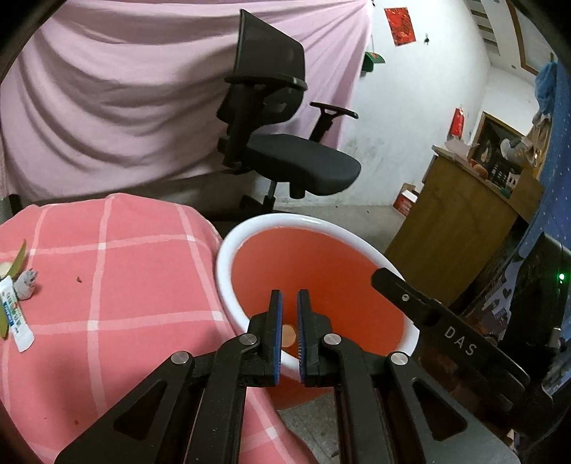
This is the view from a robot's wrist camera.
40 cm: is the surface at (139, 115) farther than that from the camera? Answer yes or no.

Yes.

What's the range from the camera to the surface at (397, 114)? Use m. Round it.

1.34 m.

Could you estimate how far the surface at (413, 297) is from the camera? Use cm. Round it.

13 cm.

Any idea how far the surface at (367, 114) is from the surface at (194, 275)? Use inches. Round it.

59 in.

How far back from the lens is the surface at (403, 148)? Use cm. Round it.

164 cm.

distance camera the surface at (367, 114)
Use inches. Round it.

48 in.

